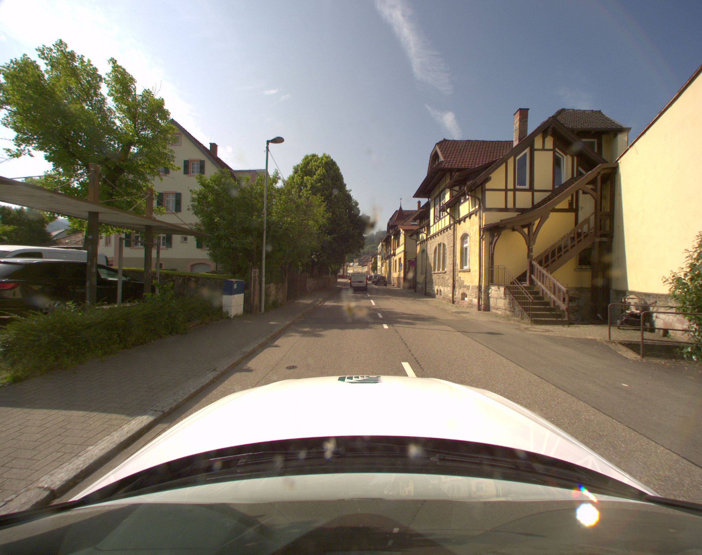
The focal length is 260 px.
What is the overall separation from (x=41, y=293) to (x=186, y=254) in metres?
19.0

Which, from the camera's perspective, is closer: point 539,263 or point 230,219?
point 230,219

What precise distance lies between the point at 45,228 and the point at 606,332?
65.0 metres

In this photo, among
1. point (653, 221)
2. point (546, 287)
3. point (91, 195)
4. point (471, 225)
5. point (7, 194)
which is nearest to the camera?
point (7, 194)

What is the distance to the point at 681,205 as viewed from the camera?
6586mm

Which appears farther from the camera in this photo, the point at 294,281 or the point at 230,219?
the point at 294,281

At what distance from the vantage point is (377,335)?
6.60 meters

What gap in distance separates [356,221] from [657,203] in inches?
849

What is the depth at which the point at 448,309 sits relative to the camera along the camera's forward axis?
12.6 m

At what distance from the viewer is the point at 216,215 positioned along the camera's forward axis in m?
9.80

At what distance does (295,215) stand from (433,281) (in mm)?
12331

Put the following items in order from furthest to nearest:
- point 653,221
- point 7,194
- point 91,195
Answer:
point 653,221, point 91,195, point 7,194

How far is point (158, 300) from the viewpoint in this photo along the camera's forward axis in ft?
20.0

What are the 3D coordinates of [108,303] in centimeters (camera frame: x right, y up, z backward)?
(-502, -55, -534)

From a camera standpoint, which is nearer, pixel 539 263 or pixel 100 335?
pixel 100 335

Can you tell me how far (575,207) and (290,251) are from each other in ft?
42.4

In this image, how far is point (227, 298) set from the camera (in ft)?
27.4

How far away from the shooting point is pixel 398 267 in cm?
3766

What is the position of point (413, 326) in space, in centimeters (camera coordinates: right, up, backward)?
(174, -150, -792)

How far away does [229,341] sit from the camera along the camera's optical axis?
5.63 metres

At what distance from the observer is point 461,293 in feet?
47.4

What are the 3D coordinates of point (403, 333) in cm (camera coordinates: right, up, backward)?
(124, -149, -694)

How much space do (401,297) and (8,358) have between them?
1690 cm
